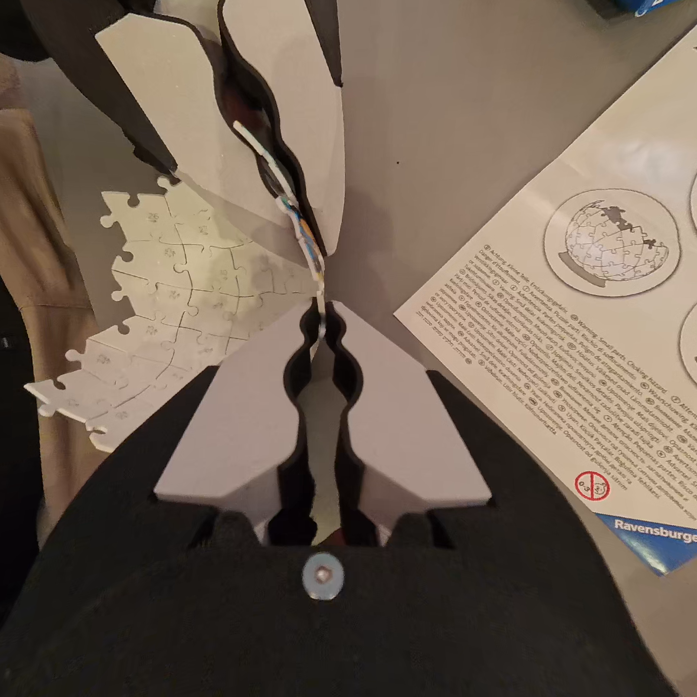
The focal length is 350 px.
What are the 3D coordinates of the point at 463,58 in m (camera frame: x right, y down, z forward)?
(0.059, -0.151, 0.182)

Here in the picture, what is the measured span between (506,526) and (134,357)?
0.172 m

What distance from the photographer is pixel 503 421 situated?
0.167m

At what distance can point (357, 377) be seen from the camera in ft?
0.312

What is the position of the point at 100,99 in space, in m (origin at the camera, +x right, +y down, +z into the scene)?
(-0.076, -0.076, 0.098)

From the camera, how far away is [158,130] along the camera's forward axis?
10.4 cm

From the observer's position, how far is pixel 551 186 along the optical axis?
6.61 inches

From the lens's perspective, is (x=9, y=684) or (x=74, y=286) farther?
(x=74, y=286)

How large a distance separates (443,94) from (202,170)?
143 mm

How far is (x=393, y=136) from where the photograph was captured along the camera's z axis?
188 mm

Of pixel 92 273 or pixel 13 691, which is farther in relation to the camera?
pixel 92 273

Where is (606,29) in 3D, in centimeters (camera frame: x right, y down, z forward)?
(11.9, -14.9, 16.7)

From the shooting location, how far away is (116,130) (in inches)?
9.20

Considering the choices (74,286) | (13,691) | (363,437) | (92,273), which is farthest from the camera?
(74,286)

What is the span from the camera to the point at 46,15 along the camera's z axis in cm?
9.0

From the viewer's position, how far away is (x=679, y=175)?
0.516 feet

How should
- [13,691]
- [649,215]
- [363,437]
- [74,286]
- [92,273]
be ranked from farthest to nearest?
[74,286]
[92,273]
[649,215]
[363,437]
[13,691]

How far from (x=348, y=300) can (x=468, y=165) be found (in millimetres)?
90

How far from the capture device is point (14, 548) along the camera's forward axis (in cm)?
21.2

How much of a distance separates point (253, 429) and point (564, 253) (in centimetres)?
15.9

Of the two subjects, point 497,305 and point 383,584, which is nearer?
point 383,584

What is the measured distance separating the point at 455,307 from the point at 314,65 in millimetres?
116

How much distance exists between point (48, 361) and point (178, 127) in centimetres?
22.6
